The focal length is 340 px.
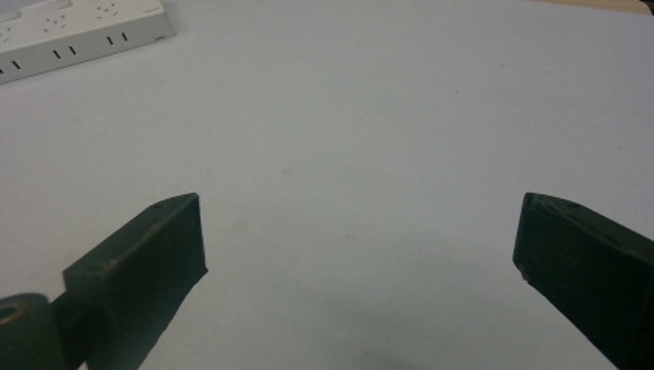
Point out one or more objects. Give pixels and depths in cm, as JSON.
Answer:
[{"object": "strip", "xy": [76, 36], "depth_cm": 29.6}]

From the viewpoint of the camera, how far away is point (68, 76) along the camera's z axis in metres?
0.302

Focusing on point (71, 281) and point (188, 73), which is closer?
point (71, 281)

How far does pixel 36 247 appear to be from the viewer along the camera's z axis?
17.8 centimetres

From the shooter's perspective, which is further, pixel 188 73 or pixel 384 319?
pixel 188 73

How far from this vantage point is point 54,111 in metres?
0.264

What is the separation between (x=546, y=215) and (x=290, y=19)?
33.7cm

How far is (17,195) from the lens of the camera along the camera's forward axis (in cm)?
20.5

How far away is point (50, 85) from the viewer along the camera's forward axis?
29.3cm

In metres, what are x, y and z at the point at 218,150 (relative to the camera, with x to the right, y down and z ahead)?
(-0.071, -0.022, 0.219)

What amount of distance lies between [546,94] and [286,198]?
7.64 inches

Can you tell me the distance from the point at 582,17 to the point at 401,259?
0.304m

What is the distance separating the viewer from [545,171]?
18.6 centimetres

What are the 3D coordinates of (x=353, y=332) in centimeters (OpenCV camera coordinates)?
(1.1, 6.1, 13.8)

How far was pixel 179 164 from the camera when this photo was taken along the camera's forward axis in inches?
8.37

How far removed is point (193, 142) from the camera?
22.5 cm

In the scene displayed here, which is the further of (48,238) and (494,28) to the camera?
(494,28)

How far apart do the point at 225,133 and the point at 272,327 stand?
13.8 centimetres
